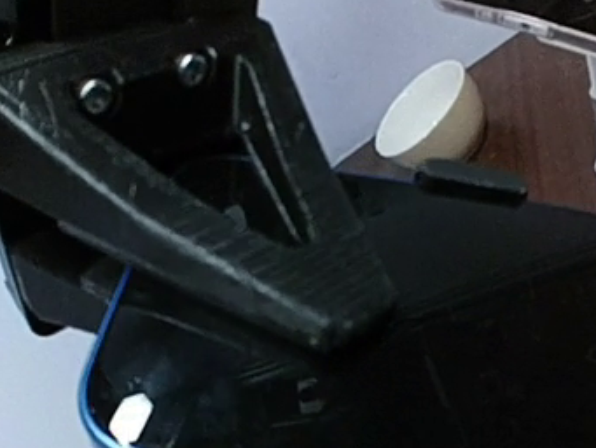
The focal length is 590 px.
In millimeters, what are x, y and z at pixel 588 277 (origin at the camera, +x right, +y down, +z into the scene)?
(54, 9, 100)

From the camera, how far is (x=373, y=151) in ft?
2.448

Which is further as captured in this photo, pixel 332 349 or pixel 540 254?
pixel 540 254

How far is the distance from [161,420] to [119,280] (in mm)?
29

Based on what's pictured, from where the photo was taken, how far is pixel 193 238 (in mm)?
87

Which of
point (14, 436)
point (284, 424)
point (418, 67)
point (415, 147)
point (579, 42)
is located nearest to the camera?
point (284, 424)

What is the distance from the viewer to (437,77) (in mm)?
558

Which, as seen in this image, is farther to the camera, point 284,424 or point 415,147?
point 415,147

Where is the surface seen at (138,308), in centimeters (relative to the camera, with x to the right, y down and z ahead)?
(-2.5, 1.3, 9.0)

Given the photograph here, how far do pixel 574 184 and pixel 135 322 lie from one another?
39.3 cm

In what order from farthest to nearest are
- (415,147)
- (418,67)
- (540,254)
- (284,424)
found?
(418,67)
(415,147)
(540,254)
(284,424)

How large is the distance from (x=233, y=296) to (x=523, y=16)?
0.244m

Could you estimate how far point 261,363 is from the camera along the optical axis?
0.083 metres

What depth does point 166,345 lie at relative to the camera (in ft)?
0.278

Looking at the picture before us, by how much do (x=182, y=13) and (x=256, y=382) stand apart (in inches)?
3.25

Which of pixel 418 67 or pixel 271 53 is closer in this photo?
pixel 271 53

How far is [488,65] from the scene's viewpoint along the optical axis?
0.617 m

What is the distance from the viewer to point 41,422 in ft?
2.015

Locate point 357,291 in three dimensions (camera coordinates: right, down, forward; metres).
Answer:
(0.009, 0.010, 0.087)

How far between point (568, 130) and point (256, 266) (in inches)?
16.94

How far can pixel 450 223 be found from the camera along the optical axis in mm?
109

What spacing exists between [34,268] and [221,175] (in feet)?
0.147

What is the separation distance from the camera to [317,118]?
32.51 inches
